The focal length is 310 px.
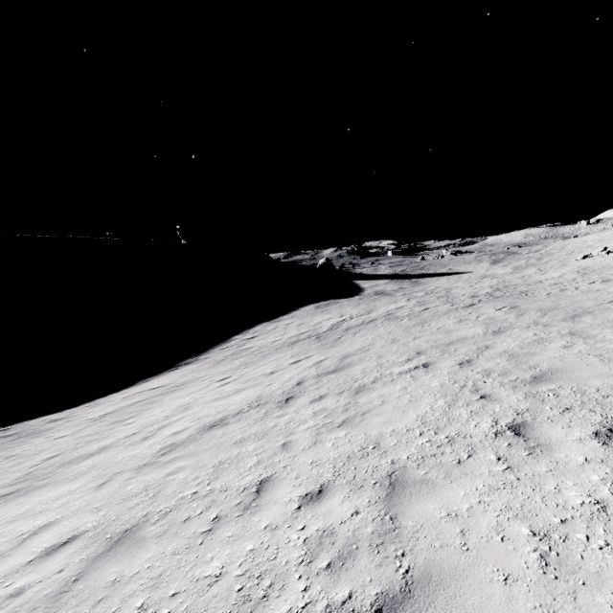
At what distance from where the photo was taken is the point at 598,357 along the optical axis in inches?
266

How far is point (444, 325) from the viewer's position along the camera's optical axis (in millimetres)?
13492

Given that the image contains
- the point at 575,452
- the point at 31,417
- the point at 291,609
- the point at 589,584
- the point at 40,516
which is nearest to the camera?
the point at 589,584

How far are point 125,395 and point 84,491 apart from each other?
9513 millimetres

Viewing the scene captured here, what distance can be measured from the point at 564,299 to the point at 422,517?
46.4ft

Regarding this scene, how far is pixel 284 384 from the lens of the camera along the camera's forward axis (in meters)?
10.9

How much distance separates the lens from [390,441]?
5.45 metres

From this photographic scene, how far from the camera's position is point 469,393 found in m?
6.52

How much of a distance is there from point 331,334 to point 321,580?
48.5ft

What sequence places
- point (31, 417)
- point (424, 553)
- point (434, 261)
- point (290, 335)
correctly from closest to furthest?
1. point (424, 553)
2. point (31, 417)
3. point (290, 335)
4. point (434, 261)

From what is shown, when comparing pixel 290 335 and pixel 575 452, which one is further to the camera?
pixel 290 335

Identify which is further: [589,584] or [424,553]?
[424,553]

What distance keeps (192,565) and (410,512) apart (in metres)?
2.73

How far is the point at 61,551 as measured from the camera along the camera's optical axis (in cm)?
467

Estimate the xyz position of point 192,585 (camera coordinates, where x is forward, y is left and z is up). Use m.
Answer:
(3.44, 1.27, -3.13)

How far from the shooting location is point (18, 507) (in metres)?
6.66

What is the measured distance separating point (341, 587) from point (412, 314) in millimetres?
16383

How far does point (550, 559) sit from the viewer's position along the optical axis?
2734mm

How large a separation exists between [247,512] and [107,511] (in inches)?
116

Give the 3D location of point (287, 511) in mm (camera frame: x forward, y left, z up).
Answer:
(4305, 262, -2885)

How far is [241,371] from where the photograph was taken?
1473 centimetres

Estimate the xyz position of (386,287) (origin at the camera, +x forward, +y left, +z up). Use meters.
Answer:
(42.41, -11.07, 2.58)
